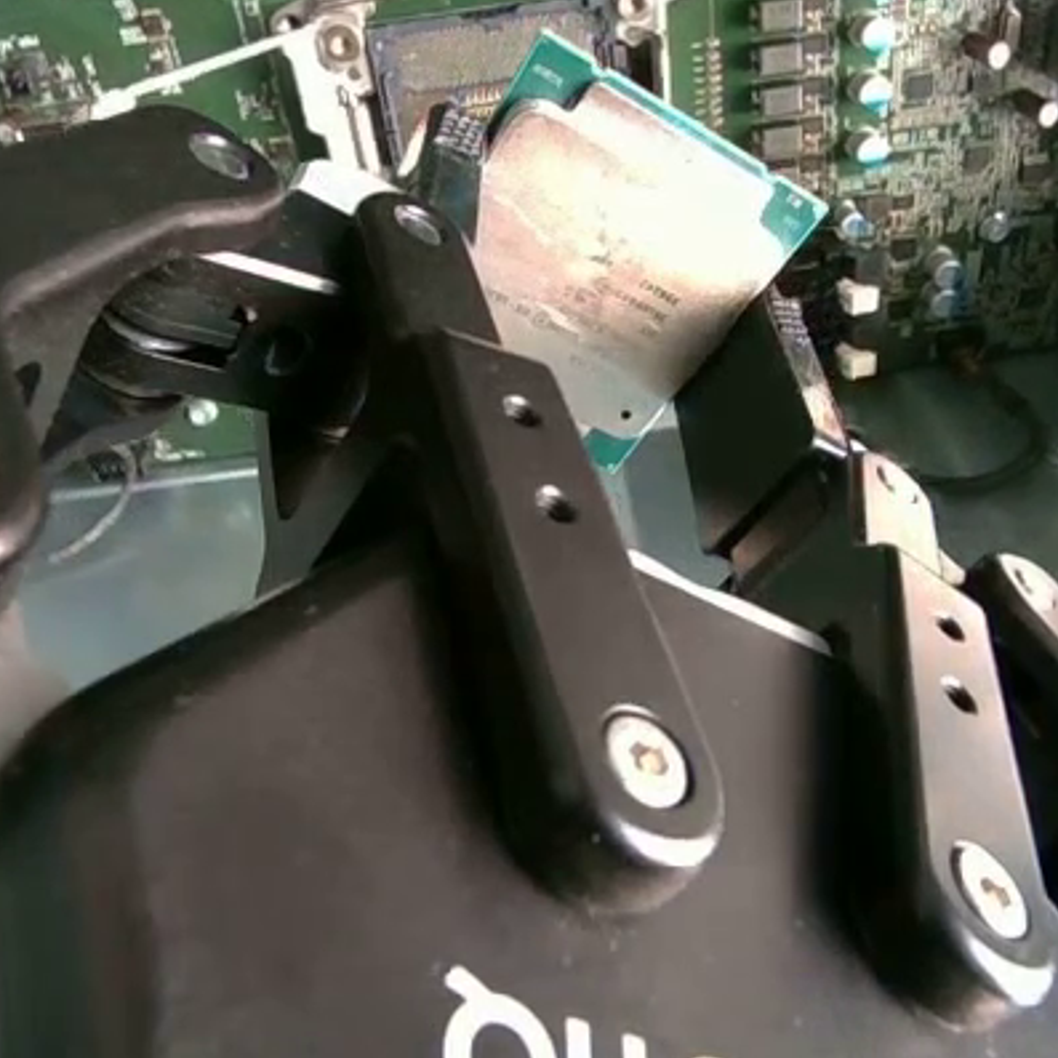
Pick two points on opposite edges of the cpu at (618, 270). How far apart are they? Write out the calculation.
True span ≈ 4.3 cm
Edge pixels: (480, 180), (721, 338)
Span in pixels = √((721 - 480)² + (338 - 180)²) = 288 px
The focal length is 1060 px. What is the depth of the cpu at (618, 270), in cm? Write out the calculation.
Distance = focal length × true span / span in pixels = 1060 × 4.3 / 288 = 15.8 cm
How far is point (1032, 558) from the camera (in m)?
0.25
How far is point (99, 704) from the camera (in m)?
0.06
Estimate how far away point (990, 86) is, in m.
0.27
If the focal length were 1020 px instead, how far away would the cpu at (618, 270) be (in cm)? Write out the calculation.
Distance = focal length × true span / span in pixels = 1020 × 4.3 / 288 = 15.2 cm
